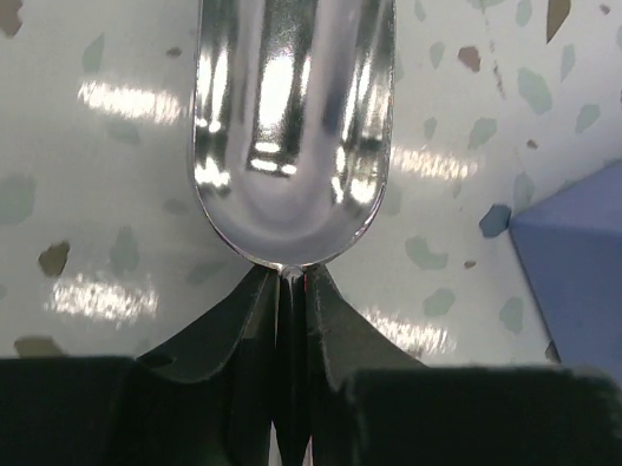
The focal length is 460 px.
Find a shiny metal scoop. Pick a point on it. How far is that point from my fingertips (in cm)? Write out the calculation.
Where the fingertips would meet: at (292, 268), depth: about 14.8 cm
Shiny metal scoop: at (293, 109), depth: about 12.5 cm
Ahead = object depth - fingertip depth = 12.5 - 14.8 = -2.3 cm
Right of the fingertips: about 0.1 cm
Down from the fingertips: about -4.7 cm
Total distance = sqrt(ahead^2 + right^2 + down^2) = sqrt((-2.3)^2 + 0.1^2 + (-4.7)^2) = 5.2 cm
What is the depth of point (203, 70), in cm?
12.2
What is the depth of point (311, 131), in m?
0.126
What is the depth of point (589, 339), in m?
0.166
